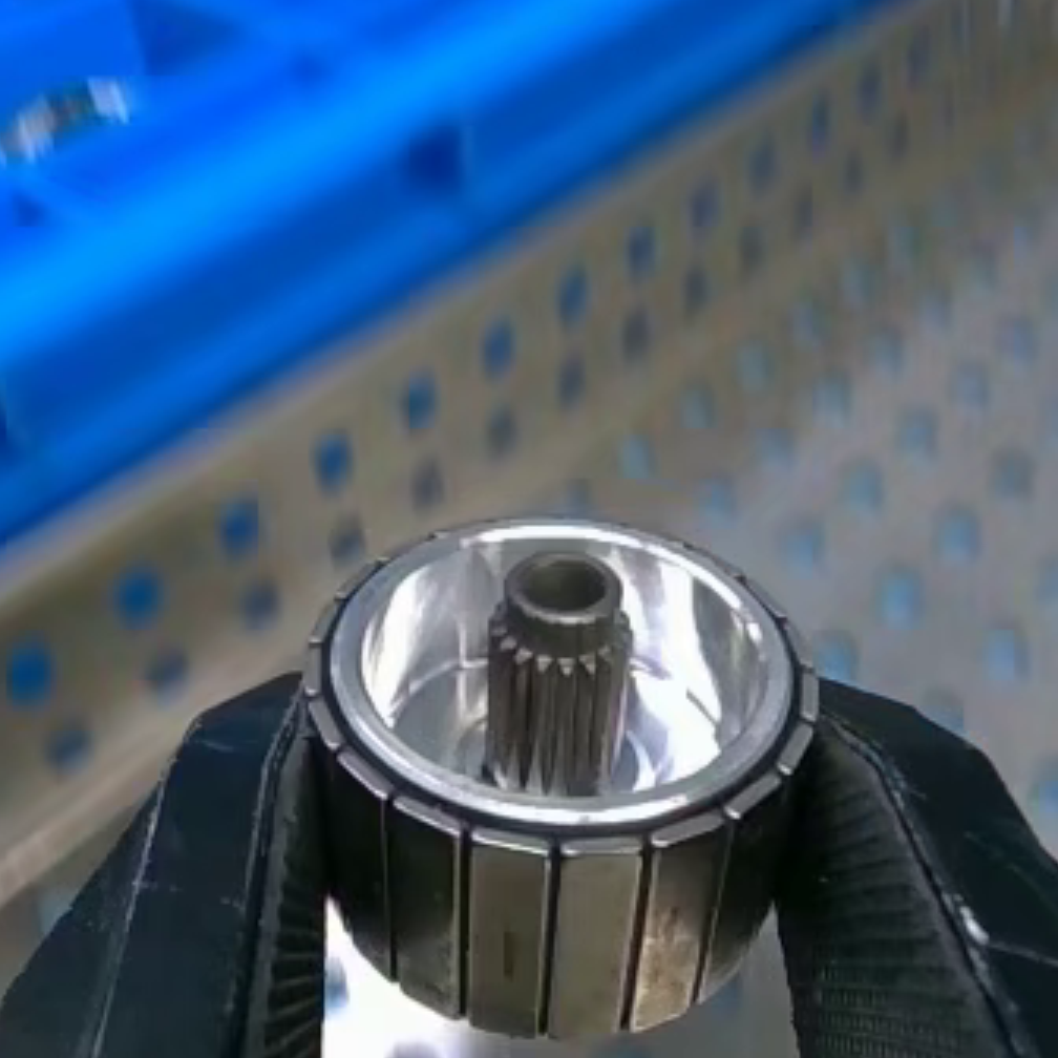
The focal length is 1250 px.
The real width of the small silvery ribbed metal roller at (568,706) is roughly 3 cm.
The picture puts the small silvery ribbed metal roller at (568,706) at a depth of 8 cm.
